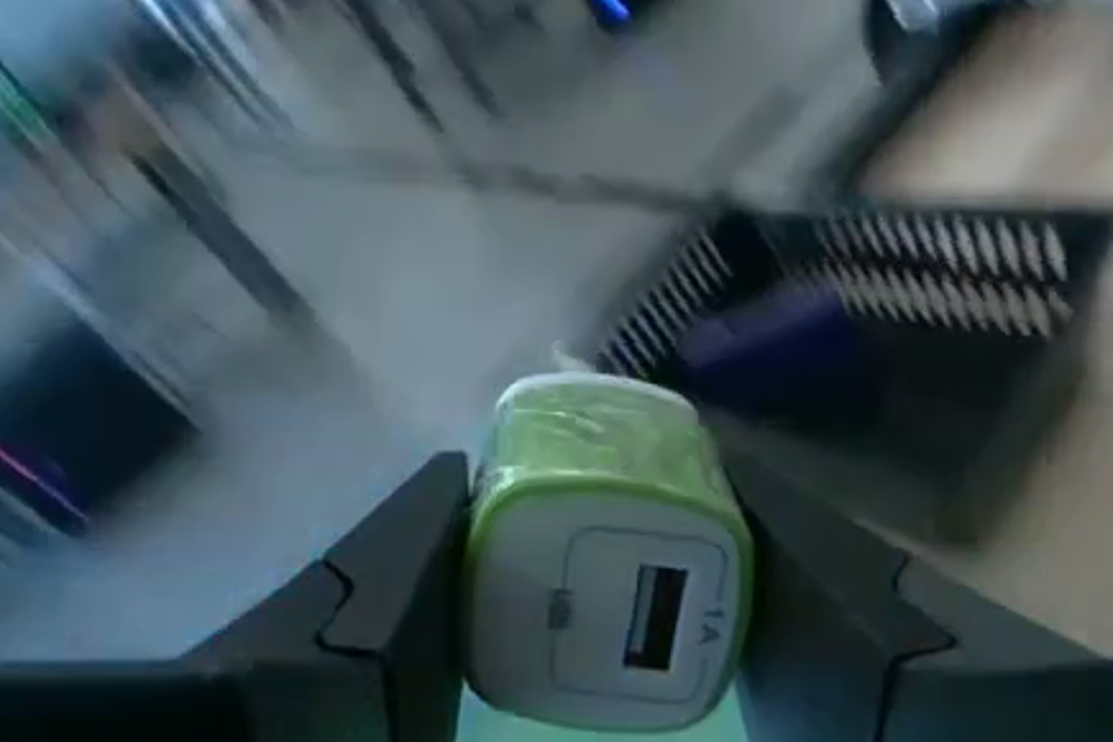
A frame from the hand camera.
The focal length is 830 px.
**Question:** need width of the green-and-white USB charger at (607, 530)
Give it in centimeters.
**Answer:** Around 2.8 centimeters

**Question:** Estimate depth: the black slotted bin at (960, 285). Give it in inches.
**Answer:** Around 11.6 inches

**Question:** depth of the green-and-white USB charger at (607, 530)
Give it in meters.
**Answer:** Around 0.081 meters

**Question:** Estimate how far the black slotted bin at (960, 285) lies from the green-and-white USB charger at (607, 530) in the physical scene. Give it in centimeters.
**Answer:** Around 26.3 centimeters

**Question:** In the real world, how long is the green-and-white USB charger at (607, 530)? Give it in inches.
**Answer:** Around 1.7 inches

